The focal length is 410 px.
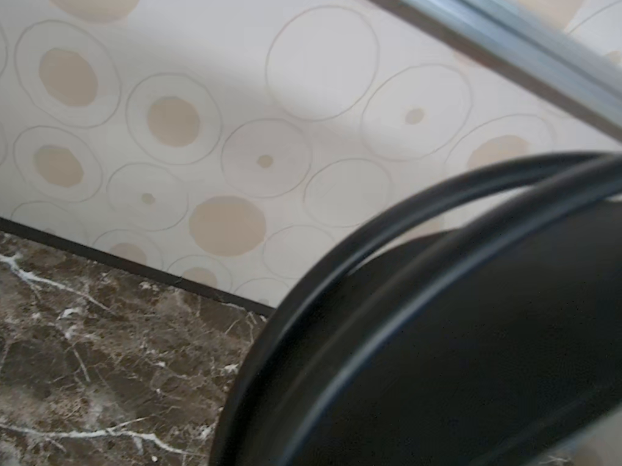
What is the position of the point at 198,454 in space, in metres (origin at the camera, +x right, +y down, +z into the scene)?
(-0.129, 0.238, 0.435)

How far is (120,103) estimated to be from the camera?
0.410 metres

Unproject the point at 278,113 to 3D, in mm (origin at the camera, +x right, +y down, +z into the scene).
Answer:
(-39, -115, 442)

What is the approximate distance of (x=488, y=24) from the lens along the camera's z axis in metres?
0.378

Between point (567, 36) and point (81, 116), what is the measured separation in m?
0.446

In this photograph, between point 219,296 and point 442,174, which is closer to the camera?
point 442,174

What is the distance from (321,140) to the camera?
472mm

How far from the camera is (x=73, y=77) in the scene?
1.263ft

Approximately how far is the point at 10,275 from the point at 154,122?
0.248m

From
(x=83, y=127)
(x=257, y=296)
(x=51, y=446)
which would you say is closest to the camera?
(x=51, y=446)

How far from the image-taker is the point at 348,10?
1.260 ft

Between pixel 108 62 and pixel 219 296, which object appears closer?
pixel 108 62

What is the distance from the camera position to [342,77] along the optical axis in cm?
42.5

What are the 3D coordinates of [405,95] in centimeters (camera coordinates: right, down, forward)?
(8.5, -12.3, 44.7)

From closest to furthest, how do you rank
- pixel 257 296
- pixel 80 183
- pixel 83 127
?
pixel 83 127
pixel 80 183
pixel 257 296

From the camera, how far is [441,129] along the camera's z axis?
47.8 centimetres

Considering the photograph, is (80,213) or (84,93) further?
(80,213)

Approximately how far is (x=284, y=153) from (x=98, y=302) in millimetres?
287

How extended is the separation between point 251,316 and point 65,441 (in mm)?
298

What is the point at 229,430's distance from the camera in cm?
8.4

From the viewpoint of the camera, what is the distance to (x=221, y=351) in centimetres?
53.4

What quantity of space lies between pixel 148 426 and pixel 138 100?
335 mm

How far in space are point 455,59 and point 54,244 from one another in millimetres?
500
